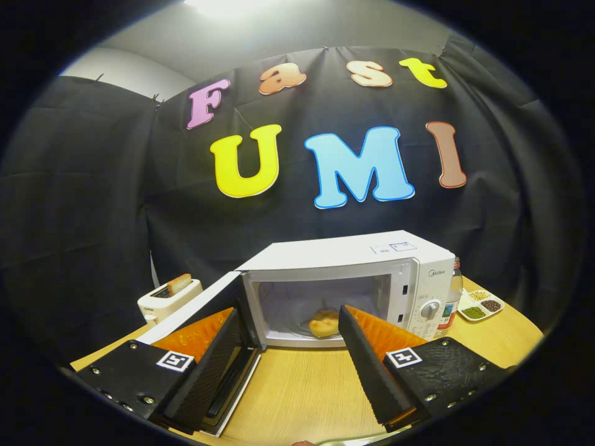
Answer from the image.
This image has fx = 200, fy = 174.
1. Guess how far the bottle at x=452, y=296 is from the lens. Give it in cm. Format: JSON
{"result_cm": 28.2}
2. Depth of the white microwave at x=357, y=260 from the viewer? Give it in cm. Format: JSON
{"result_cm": 31.0}
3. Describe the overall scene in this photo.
A gripper's two jaws reach over a wooden table toward an open white kitchen appliance with a yellowish item inside. A toaster stands to the left, and a bottle and a divided dish sit to the right. Behind them hangs a dark curtain decorated with large colourful letters.
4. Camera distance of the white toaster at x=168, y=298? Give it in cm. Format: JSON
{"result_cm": 37.0}
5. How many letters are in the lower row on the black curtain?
Three letters
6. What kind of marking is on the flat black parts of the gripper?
Each one has a square black-and-white marker on it.
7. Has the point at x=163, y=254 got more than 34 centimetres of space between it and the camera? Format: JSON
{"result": true}
